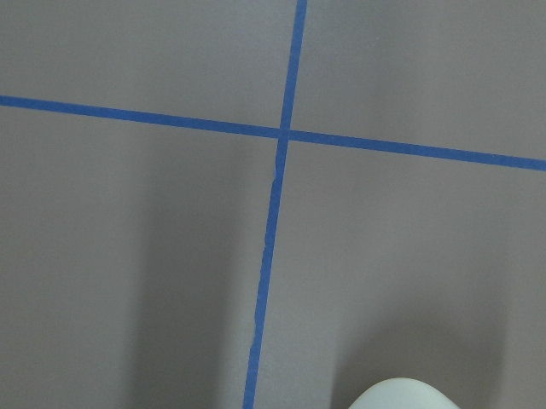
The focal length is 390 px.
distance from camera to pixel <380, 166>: 38 centimetres
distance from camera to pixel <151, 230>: 38 centimetres
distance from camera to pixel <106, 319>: 38 centimetres
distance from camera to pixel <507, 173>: 38 centimetres
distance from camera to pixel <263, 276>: 38 centimetres
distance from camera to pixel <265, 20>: 39 centimetres
